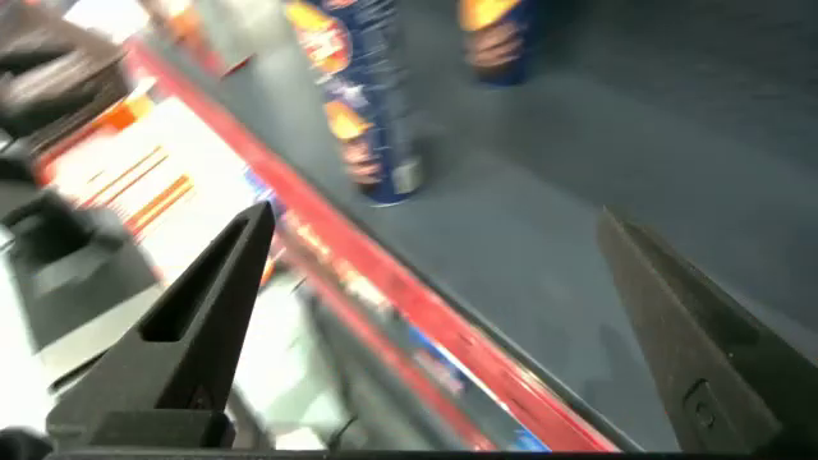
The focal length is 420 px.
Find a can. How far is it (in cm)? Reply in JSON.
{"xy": [495, 51], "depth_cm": 40.9}
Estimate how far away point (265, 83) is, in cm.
52.2
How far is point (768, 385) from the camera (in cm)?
6.9
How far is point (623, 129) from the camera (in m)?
0.373
